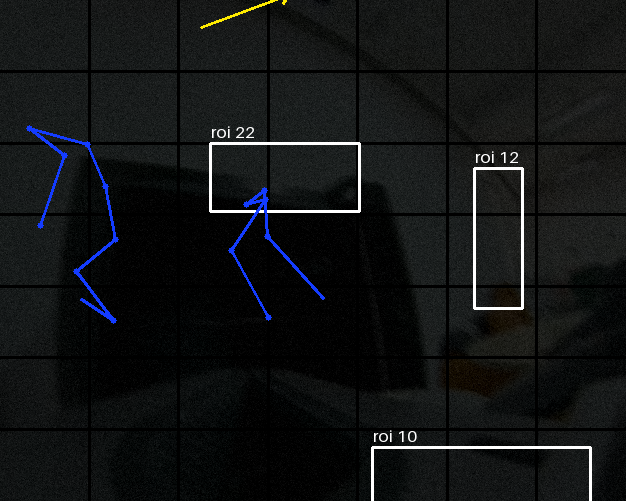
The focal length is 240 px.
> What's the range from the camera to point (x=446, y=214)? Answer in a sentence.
The camera is 147.1 centimetres from point (x=446, y=214).
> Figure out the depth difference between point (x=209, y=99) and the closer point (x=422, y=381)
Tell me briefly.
by 38.4 centimetres
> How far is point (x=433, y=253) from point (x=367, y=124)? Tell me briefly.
73.4 centimetres
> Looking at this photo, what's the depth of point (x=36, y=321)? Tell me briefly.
Roughly 29.5 centimetres.
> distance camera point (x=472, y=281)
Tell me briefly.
Approximately 151.3 centimetres.
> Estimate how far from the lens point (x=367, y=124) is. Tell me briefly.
Somewhere near 120.1 centimetres.
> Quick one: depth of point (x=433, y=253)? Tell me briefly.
Somewhere near 126.4 centimetres.
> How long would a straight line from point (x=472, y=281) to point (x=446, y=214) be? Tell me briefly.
Close to 46.4 centimetres.
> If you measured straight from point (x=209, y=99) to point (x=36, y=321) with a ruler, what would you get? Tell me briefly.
Best guess: 82.8 centimetres.
